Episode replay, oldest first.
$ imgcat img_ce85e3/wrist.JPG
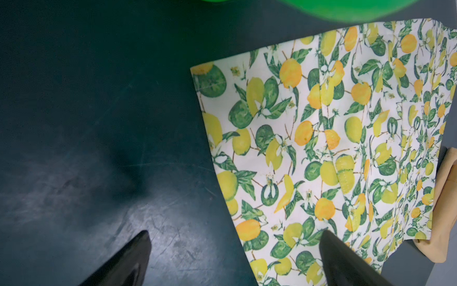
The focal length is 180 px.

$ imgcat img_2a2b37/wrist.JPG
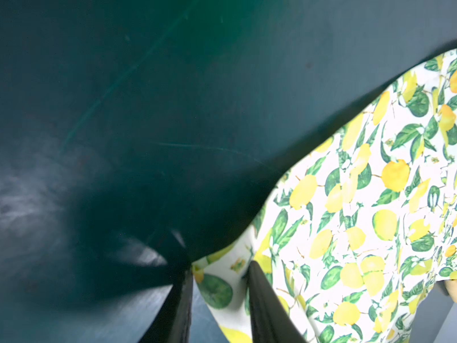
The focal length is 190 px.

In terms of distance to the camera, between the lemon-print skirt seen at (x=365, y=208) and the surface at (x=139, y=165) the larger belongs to the lemon-print skirt seen at (x=365, y=208).
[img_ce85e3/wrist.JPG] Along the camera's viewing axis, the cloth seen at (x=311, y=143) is 6.6 inches out.
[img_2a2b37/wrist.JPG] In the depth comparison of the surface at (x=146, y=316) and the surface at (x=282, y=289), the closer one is the surface at (x=146, y=316).
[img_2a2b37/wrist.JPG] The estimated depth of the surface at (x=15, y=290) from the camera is 2.5 inches.
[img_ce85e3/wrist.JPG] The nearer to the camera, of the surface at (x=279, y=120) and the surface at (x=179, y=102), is the surface at (x=179, y=102).
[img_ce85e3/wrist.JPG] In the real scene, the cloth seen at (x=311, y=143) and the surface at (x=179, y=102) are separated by 5.0 inches, point to point.
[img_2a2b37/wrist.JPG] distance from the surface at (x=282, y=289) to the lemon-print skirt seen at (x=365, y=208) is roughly 3.8 inches
